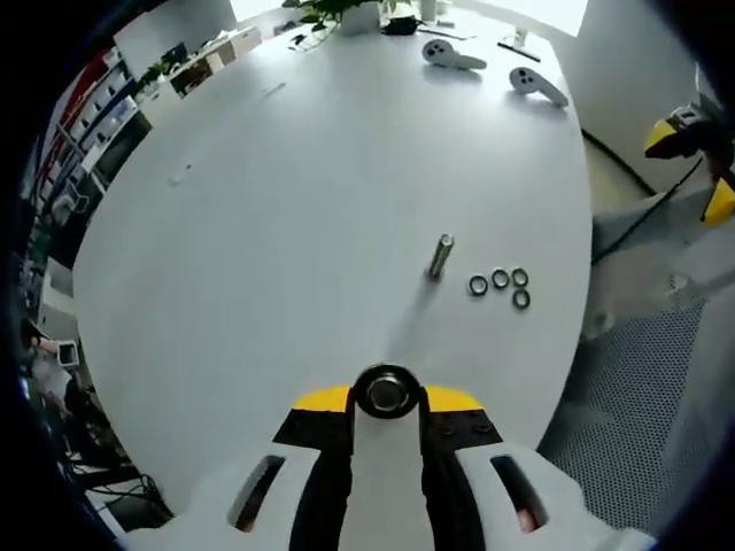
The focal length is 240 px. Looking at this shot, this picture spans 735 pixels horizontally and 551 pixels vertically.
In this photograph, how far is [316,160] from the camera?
24.8cm

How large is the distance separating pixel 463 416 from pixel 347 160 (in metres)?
0.259

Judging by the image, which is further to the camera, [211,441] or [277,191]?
[277,191]

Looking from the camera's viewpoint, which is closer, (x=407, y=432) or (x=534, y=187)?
(x=407, y=432)

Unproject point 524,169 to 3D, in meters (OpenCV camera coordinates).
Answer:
(0.169, -0.133, 0.235)

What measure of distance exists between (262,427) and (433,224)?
0.239m

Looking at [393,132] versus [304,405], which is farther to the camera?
[393,132]

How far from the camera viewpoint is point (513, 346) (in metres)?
0.177

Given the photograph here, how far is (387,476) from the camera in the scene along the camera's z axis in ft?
0.488

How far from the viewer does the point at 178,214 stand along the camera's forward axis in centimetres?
24.5

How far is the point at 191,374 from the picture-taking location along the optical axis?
17.8 centimetres

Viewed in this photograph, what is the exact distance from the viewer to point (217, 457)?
15.1 cm

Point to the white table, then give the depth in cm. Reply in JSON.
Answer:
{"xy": [287, 207], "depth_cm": 22.9}

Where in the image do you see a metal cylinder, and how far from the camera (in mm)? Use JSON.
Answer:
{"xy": [386, 392], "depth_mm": 112}

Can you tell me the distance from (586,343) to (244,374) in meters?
0.328

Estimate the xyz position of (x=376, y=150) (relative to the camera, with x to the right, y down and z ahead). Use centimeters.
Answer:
(-0.8, -14.6, 24.8)

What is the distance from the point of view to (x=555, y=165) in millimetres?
238

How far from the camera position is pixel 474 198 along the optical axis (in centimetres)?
22.2

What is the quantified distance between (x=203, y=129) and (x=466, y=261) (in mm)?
534
